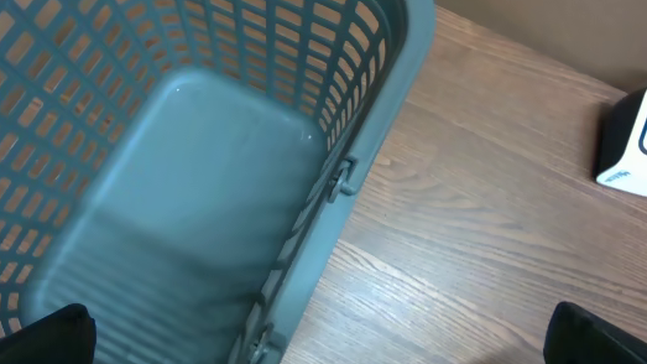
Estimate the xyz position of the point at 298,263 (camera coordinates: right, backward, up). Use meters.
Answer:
(-0.013, -0.214, -0.043)

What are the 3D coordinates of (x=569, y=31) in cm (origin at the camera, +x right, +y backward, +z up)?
(32.5, -54.2, 19.9)

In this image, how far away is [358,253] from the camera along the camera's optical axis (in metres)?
0.494

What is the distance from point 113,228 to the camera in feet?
1.496

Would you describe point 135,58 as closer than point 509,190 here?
Yes

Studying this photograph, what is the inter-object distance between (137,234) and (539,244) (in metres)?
0.495

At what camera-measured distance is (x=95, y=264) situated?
44.4 centimetres

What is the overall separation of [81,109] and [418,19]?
34.5 cm

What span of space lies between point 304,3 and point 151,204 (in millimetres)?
295

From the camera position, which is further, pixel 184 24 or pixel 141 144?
pixel 141 144

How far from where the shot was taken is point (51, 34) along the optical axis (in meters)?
0.313

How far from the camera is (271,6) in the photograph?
1.102 ft

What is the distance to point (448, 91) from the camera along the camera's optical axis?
0.564 metres

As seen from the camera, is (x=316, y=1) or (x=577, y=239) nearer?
(x=316, y=1)

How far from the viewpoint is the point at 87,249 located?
0.447 metres

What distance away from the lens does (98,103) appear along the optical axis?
16.37 inches

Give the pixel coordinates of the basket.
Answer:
(396,47)

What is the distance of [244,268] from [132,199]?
0.156 m
